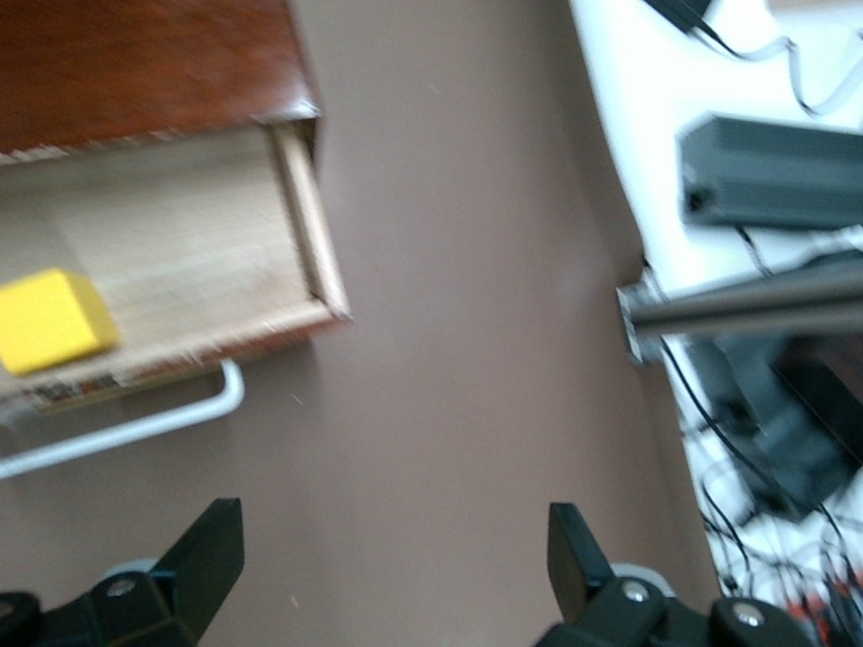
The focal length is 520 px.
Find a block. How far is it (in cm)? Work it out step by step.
Location: (51, 322)
Edge pixels: (35, 273), (65, 364)
Apparent span = √((65 - 35)² + (364 - 273)²) = 96 px
Physical span ≈ 5.6 cm
Depth = focal length × physical span / apparent span = 520 × 5.6 / 96 = 30.3 cm
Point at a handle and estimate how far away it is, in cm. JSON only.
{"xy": [136, 429], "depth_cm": 33.6}
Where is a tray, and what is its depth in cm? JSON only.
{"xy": [189, 243], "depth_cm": 36.9}
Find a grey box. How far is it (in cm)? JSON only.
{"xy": [769, 169], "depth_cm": 56.8}
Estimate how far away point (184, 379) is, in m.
0.47
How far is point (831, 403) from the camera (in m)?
0.56
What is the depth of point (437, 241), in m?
0.54
